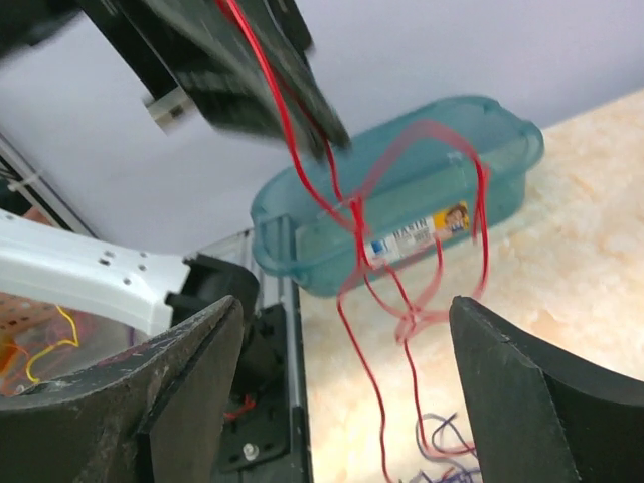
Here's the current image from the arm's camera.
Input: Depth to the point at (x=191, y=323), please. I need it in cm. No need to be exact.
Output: Approximately 12cm.
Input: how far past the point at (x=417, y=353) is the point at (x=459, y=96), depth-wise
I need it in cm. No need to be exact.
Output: Approximately 20cm.
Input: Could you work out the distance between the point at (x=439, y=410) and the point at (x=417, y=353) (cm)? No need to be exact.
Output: Approximately 7cm.
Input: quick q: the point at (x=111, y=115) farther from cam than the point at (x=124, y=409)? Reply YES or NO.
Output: YES.
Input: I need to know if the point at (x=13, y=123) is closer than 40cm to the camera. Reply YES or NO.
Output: NO.
